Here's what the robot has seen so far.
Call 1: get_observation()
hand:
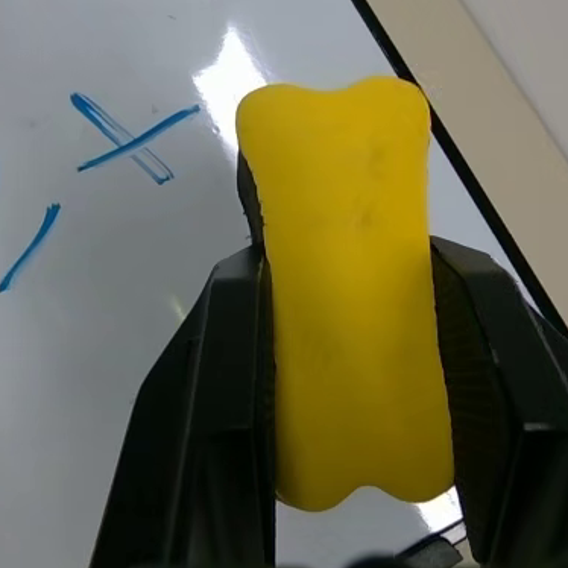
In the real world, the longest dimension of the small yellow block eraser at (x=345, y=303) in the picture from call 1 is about 5.8 centimeters.
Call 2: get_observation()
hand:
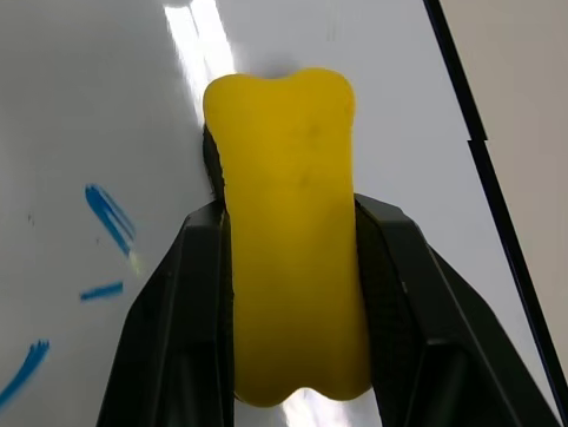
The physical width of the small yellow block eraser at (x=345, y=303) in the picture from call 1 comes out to 2.4 centimeters.
